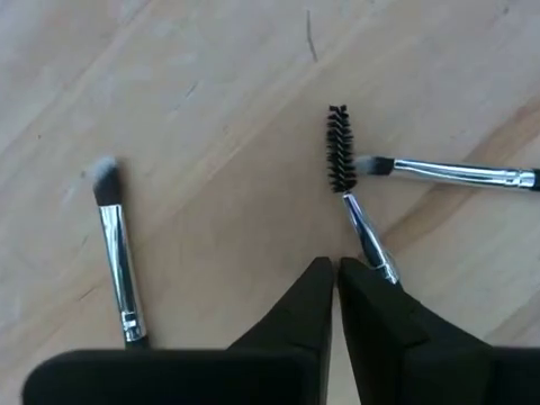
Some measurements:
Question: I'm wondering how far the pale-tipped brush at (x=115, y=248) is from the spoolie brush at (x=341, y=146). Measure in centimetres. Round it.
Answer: Close to 7 centimetres.

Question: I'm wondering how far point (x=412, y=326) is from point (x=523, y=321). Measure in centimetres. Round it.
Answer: Close to 7 centimetres.

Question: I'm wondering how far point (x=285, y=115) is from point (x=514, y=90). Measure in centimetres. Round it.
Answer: Close to 7 centimetres.

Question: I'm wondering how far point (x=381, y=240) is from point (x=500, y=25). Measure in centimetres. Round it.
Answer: Close to 7 centimetres.

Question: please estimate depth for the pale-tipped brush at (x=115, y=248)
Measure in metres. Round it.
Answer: 0.11 metres from the camera.

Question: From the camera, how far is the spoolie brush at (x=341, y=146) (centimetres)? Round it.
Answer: The spoolie brush at (x=341, y=146) sits about 10 centimetres away.

